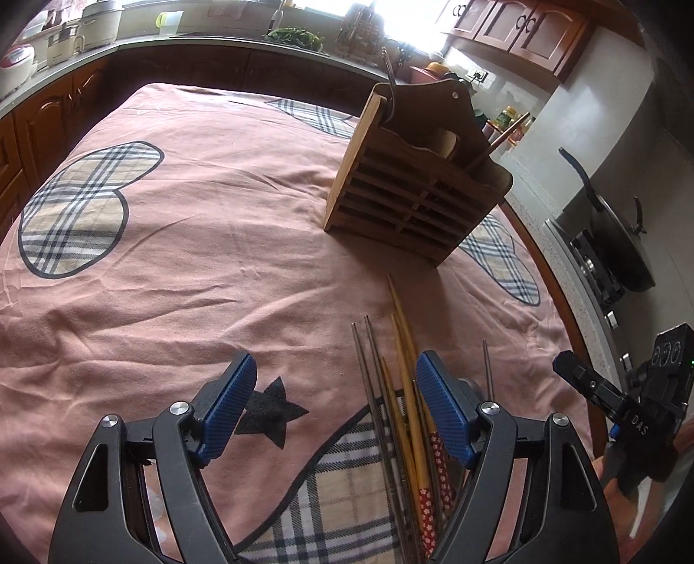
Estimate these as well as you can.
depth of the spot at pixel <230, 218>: 0.220 m
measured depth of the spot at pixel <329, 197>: 0.283 m
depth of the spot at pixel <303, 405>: 0.156 m
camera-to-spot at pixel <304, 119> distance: 0.414 m
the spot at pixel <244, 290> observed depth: 0.187 m
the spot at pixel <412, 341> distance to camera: 0.210 m
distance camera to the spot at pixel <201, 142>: 0.277 m
